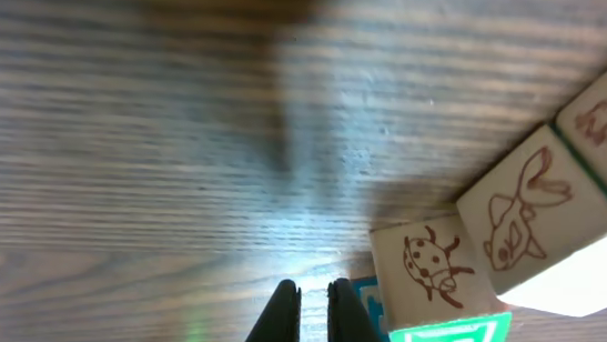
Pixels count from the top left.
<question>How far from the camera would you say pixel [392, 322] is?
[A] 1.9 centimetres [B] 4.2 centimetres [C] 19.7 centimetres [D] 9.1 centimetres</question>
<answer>[D]</answer>
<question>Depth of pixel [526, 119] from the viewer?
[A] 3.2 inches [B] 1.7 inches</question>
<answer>[A]</answer>
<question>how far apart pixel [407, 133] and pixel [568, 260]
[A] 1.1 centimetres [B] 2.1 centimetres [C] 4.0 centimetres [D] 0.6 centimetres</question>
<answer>[C]</answer>
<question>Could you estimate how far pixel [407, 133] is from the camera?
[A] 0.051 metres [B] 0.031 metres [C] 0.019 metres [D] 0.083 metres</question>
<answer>[D]</answer>
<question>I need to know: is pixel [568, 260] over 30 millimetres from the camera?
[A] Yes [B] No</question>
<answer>[A]</answer>
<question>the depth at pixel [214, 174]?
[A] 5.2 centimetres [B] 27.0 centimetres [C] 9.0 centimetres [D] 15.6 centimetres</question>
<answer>[C]</answer>
